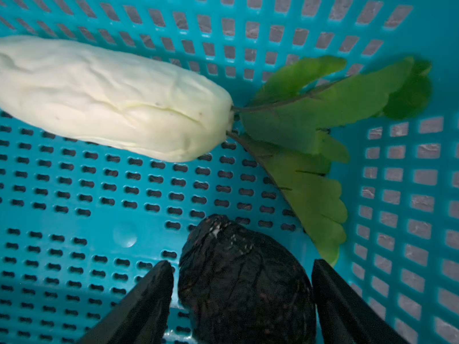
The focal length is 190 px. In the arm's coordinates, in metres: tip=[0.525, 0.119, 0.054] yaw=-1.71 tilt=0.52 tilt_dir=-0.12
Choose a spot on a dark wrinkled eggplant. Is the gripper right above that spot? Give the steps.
Dark wrinkled eggplant: pixel (245, 283)
Where the gripper would land: (240, 274)
Offset right in the picture: about 0.002 m
Offset up in the picture: about 0.005 m (measured in the arm's xy plane; from this camera angle, the point appears below the landing spot)
Picture right, in the arm's axes = (cos(yaw), sin(yaw)) = (cos(-1.71), sin(-1.71)) = (-0.139, -0.990)
Picture up, in the arm's axes = (-sin(yaw), cos(yaw)) = (0.990, -0.139)
Move = offset right * picture right + offset up * picture up = 0.002 * (-0.139, -0.990) + 0.005 * (0.990, -0.139) = (0.005, -0.003) m
New position = tip + move = (0.525, 0.119) + (0.005, -0.003) = (0.530, 0.116) m
Length of the move = sqrt(0.005^2 + (-0.003)^2) = 0.006 m
Lined up (within 0.02 m)? 0.006 < 0.02, so yes
